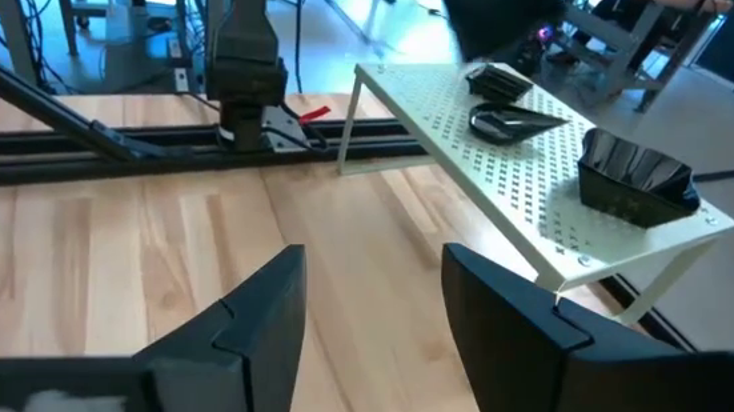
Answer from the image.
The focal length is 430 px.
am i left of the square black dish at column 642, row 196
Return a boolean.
True

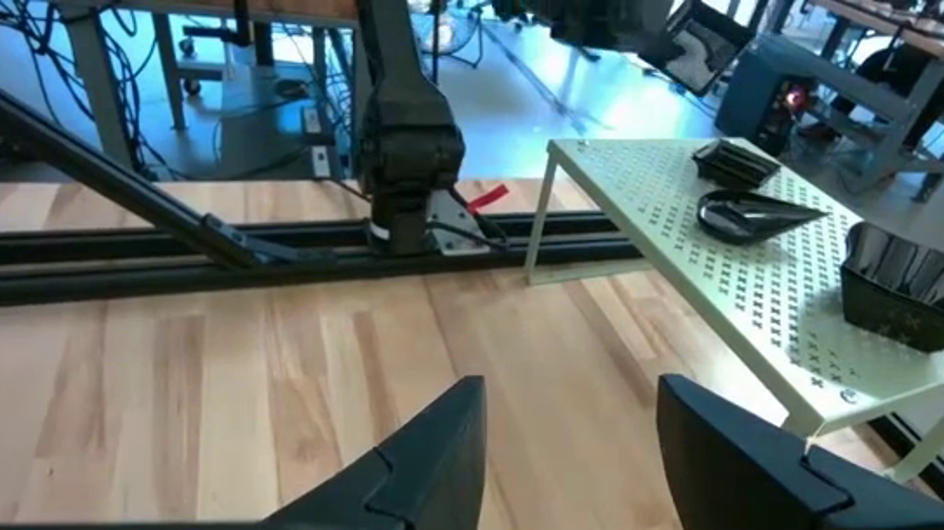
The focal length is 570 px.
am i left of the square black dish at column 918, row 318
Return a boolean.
True

